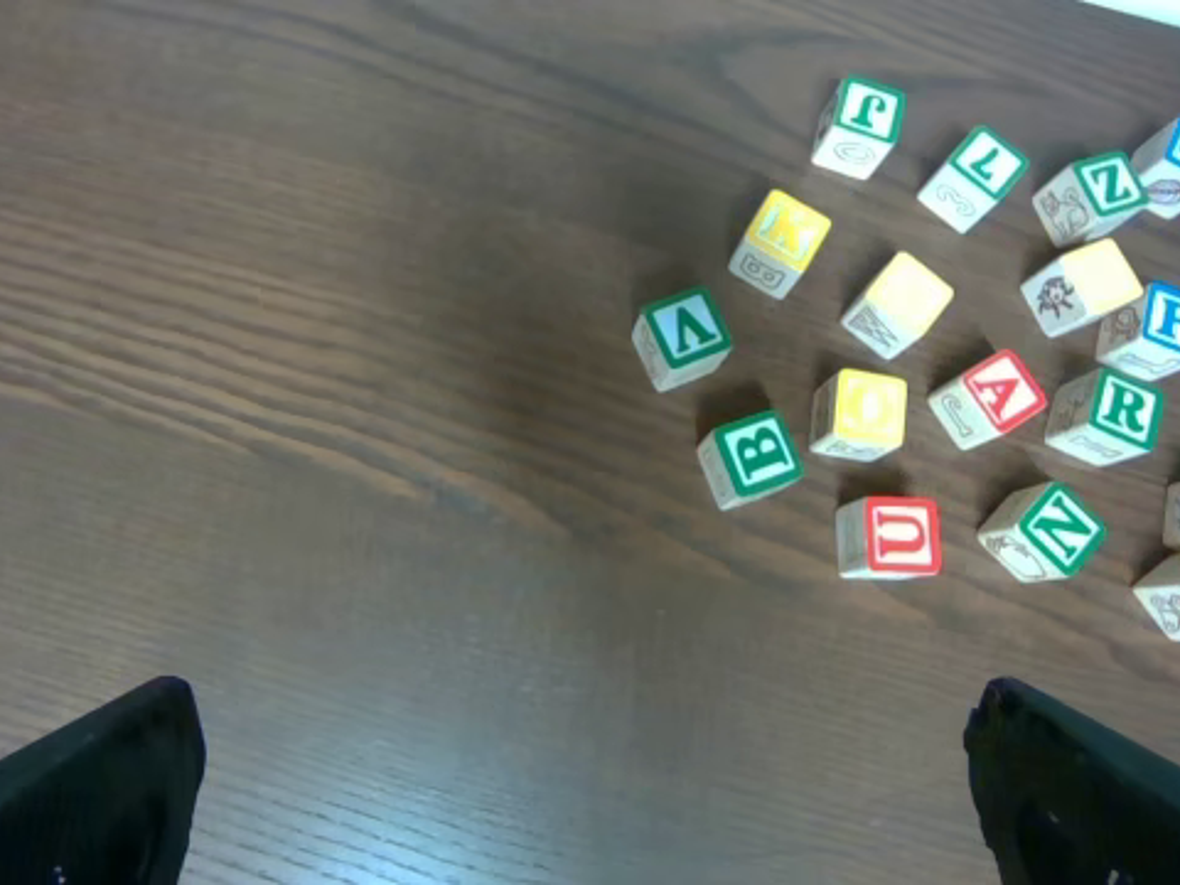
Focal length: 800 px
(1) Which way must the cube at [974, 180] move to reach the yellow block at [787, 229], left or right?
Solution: left
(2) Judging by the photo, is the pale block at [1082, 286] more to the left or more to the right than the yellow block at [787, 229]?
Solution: right
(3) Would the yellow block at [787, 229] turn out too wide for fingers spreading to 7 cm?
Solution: No
